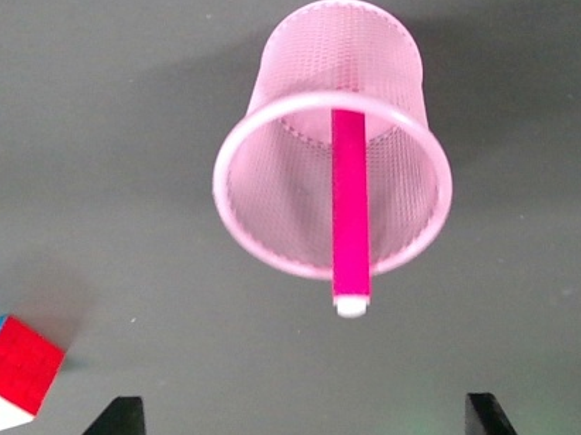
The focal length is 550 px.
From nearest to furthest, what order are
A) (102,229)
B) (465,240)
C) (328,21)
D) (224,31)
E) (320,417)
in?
(328,21)
(224,31)
(465,240)
(102,229)
(320,417)

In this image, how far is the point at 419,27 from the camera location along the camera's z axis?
10.11 inches

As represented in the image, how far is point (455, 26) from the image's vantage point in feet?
0.83

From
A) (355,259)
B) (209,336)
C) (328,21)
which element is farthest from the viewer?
(209,336)

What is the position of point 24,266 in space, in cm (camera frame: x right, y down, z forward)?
(-18.6, 3.5, 40.3)

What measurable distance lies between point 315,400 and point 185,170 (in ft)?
0.87

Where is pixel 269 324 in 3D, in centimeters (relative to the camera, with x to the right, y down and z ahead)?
(-1.6, 8.2, 42.3)

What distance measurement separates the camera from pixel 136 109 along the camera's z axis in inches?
12.02

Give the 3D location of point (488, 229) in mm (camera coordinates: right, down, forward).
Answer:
(125, 8, 336)

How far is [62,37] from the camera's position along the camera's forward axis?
282mm

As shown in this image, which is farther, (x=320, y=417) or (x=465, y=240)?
(x=320, y=417)

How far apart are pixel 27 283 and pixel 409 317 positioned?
28.0 cm

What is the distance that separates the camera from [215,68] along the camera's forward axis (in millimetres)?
283

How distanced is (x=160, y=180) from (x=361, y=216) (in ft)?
0.53

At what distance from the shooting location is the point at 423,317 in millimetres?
399

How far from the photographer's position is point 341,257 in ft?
0.71

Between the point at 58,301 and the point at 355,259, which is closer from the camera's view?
the point at 355,259

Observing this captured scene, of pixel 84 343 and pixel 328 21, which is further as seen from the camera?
pixel 84 343

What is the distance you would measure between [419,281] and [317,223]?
148 millimetres

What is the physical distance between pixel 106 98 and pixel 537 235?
267 mm

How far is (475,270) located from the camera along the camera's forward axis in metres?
0.36

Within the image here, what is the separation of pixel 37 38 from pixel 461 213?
0.822ft

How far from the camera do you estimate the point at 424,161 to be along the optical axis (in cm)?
21.3
